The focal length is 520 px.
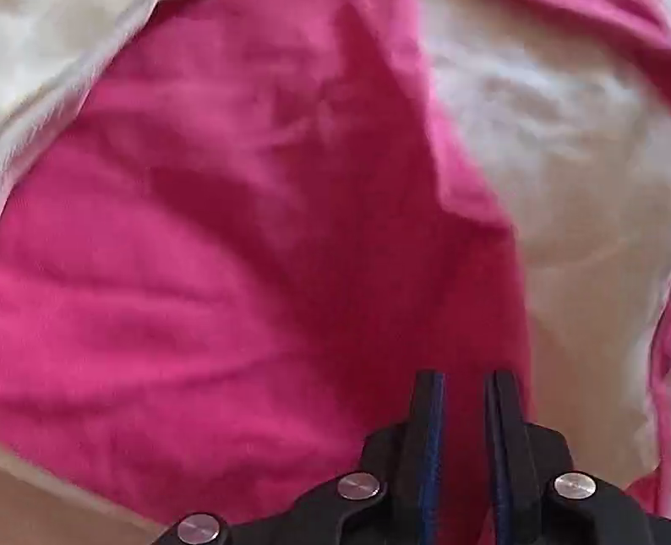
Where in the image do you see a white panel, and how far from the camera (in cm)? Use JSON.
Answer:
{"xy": [583, 164], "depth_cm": 16.8}

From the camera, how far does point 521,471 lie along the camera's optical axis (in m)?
0.074

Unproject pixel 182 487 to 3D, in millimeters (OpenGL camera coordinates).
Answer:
(-41, -53, -120)

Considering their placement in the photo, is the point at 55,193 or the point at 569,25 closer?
the point at 55,193

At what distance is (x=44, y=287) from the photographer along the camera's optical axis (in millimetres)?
128

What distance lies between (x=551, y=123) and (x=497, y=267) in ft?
0.254

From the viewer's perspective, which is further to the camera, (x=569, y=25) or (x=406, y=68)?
(x=569, y=25)

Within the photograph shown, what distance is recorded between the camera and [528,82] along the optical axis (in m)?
0.176

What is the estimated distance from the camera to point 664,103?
189mm

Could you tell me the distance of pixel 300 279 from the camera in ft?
0.476

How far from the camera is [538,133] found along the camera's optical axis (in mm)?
170

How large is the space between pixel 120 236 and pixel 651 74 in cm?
22.5

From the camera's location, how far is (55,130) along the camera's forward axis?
0.130m

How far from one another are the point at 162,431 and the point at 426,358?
0.234 feet

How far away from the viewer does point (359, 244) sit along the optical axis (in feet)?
0.474

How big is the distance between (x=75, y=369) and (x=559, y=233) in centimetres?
15.2

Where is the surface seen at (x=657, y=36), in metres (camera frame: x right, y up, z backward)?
(0.148, 0.114, -0.194)
